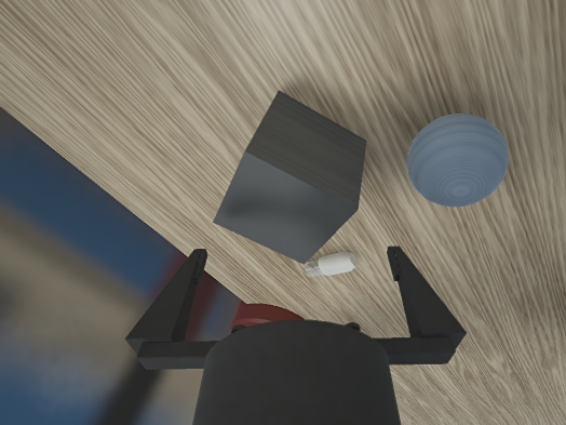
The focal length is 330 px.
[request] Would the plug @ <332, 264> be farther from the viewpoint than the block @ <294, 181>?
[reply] Yes
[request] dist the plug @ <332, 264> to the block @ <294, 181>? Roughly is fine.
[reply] 126 mm
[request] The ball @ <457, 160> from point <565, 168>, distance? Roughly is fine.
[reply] 79 mm
